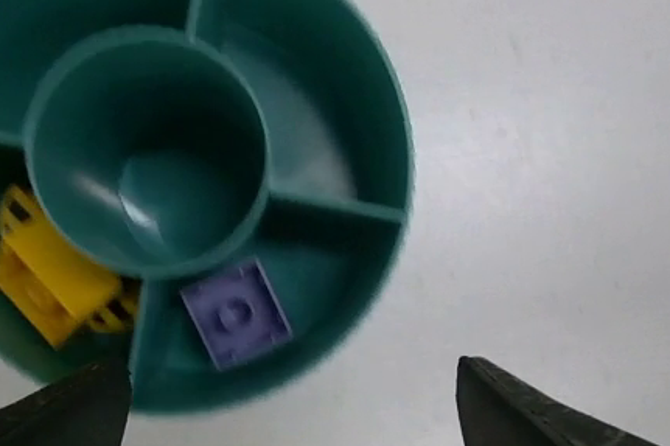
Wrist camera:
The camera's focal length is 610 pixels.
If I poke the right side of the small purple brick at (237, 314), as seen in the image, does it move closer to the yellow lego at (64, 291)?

yes

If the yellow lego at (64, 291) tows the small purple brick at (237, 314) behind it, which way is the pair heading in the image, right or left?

left

